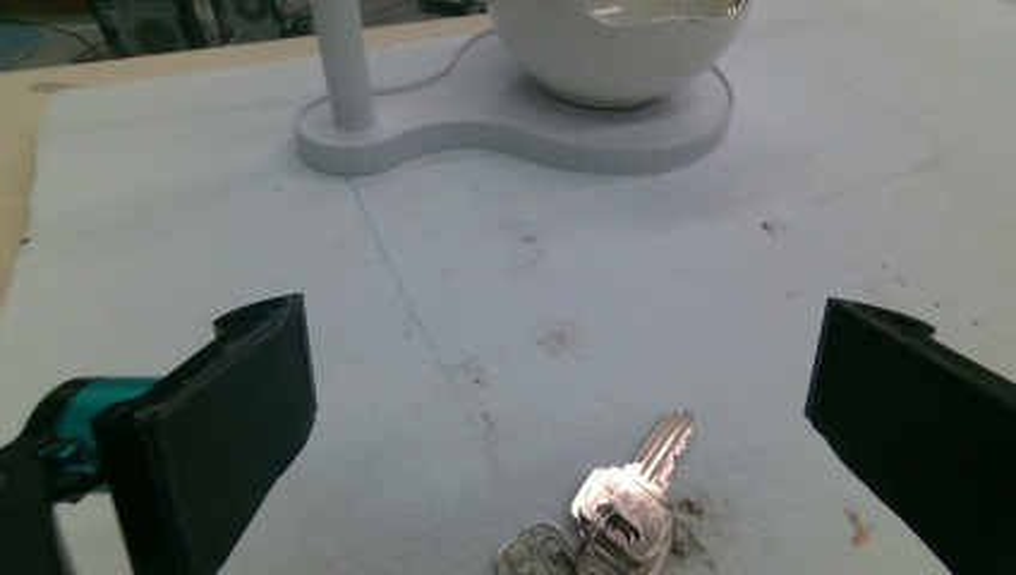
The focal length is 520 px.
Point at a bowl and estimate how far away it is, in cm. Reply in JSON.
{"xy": [612, 53], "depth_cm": 23.7}
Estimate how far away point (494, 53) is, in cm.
32.6
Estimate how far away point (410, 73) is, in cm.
31.3
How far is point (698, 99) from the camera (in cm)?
30.1
